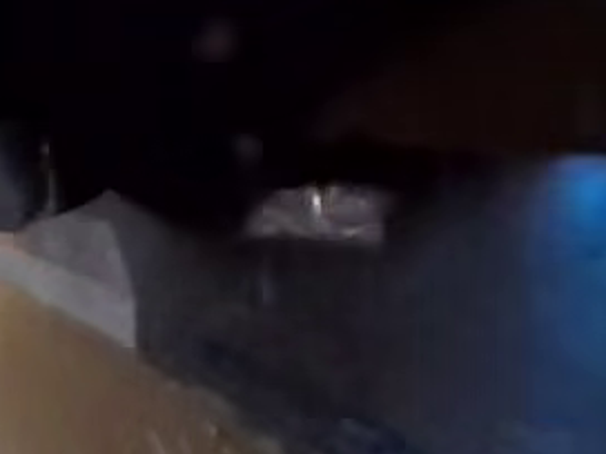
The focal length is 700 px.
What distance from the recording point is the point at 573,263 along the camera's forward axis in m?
0.08

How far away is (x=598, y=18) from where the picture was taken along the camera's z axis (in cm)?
8.3

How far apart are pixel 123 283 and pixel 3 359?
0.111 ft

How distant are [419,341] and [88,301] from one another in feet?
0.20

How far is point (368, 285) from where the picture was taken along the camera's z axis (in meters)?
0.09

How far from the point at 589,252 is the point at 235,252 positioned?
4.7cm

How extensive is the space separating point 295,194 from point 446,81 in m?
0.02

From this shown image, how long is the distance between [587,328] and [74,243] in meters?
0.08

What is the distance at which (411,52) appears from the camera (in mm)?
92

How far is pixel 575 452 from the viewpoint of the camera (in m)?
0.08

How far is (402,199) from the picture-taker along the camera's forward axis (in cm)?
9.2

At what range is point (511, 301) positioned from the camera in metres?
0.09

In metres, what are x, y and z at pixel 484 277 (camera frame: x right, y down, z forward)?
(0.022, 0.006, 0.087)

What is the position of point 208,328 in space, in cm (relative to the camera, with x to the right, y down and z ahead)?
(-1.5, 1.6, 10.6)

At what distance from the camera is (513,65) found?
0.284 ft

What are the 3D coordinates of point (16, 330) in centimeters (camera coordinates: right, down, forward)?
(-5.4, 2.0, 12.7)

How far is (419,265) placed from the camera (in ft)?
0.30
